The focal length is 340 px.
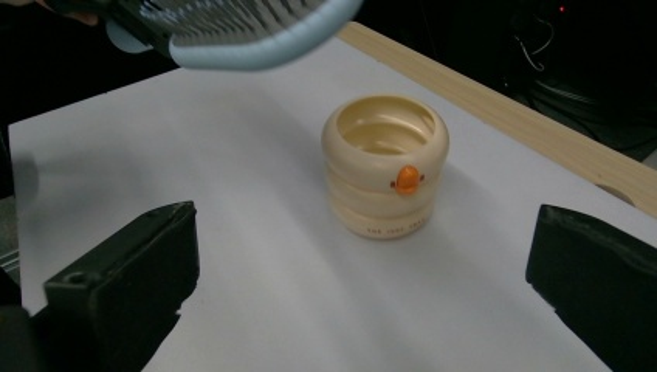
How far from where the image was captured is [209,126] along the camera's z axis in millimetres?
446

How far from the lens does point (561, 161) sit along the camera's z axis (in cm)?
39.0

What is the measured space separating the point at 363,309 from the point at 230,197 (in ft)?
0.599

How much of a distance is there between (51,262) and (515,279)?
421 millimetres

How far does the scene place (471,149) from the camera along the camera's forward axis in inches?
14.98

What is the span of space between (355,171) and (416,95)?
0.258 metres

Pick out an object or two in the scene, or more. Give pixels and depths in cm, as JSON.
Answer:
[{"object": "cream ribbed cup", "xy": [385, 166], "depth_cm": 24.2}]

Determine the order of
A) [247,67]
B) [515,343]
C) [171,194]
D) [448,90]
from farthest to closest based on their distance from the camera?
[448,90] > [171,194] > [515,343] > [247,67]

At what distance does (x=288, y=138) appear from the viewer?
0.416 metres

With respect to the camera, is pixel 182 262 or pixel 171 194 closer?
pixel 182 262

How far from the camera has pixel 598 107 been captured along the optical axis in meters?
1.477

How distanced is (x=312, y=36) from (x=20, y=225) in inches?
15.93

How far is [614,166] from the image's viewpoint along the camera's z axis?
1.246ft

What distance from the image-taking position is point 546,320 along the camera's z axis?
0.253m

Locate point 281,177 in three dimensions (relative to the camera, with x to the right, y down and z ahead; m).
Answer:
(-0.052, -0.009, 0.374)

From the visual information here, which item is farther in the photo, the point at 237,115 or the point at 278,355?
the point at 237,115

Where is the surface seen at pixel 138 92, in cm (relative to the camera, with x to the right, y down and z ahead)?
(-29.0, -14.3, 51.3)

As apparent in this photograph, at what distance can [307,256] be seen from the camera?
30.4 cm
